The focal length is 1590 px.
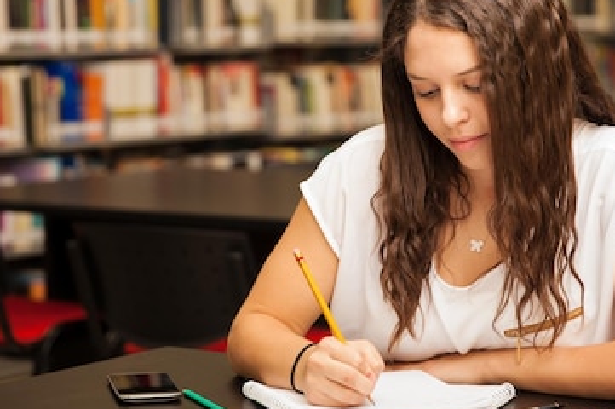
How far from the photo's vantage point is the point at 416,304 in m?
1.99

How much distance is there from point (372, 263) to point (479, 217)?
0.51 feet

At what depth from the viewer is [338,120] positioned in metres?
7.02

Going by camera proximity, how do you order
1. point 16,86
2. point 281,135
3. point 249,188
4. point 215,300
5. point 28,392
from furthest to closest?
point 281,135 → point 16,86 → point 249,188 → point 215,300 → point 28,392

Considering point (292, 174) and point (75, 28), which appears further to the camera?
point (75, 28)

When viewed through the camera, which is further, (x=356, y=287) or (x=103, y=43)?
(x=103, y=43)

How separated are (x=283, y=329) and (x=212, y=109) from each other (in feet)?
15.0

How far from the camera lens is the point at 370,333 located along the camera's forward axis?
206cm

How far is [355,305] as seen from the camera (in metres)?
2.08

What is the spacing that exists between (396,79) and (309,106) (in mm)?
4933

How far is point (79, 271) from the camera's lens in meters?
3.60

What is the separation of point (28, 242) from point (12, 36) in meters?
0.74

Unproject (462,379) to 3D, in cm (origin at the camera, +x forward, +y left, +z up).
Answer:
(188, -18, -21)

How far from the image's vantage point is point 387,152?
6.65ft

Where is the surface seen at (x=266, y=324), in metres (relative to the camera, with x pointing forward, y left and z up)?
(1.94, 0.05, -0.15)

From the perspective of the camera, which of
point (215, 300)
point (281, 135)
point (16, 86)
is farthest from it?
point (281, 135)

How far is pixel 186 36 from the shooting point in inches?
247

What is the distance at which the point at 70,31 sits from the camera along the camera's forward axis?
584cm

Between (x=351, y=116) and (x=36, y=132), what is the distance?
1826 millimetres

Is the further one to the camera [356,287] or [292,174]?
[292,174]

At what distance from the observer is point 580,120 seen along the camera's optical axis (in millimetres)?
2026

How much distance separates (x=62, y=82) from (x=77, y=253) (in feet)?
7.57

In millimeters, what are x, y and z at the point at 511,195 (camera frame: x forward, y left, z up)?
(1916, -247, 11)
